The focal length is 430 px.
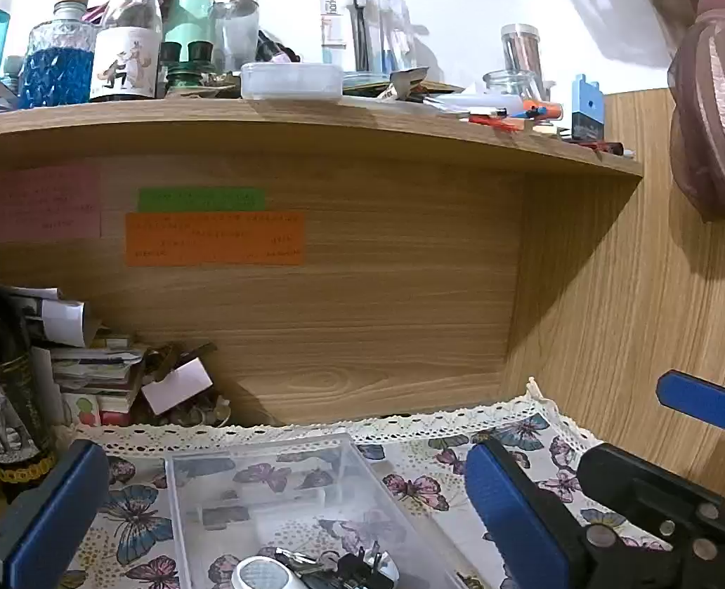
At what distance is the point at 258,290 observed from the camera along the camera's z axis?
19.47 inches

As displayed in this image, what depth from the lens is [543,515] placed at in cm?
7.7

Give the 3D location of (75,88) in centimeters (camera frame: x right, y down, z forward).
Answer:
(-19.9, -15.6, 23.7)

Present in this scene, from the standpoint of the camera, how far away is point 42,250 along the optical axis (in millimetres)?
392

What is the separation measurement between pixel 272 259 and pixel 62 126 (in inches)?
11.91

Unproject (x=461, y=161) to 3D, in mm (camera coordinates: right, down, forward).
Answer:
(117, -151, 472)

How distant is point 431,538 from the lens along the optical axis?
0.34 metres

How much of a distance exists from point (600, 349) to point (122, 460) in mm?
539

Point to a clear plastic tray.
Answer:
[218,472]

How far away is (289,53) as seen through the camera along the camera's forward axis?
0.39 m

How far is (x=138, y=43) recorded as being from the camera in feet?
0.79

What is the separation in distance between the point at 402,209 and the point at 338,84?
0.29 metres

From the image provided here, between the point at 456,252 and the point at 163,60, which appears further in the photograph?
the point at 456,252

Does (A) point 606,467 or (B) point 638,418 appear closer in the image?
(A) point 606,467

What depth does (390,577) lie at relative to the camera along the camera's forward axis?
26.0 centimetres

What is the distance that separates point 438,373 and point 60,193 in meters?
0.54

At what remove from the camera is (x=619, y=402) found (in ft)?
1.38

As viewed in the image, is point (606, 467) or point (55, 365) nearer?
point (606, 467)

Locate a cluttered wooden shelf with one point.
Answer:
(246,128)
